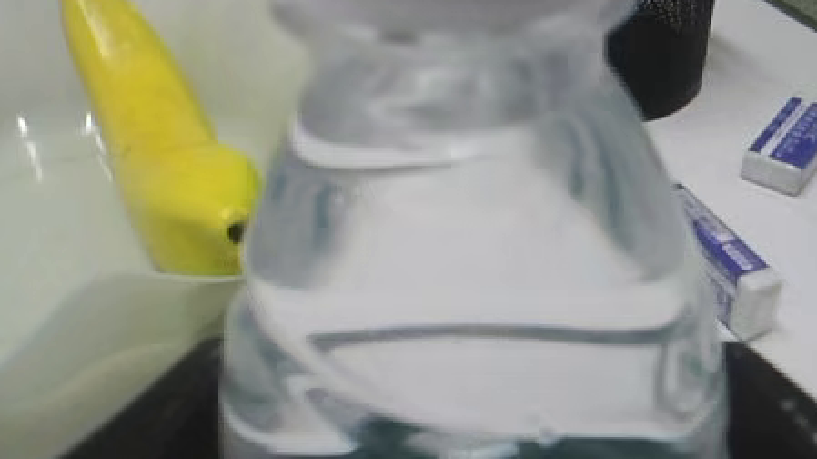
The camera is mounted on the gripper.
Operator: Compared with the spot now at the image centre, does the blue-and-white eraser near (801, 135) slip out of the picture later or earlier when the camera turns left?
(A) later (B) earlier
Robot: B
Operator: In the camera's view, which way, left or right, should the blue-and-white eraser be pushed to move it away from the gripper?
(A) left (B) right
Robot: B
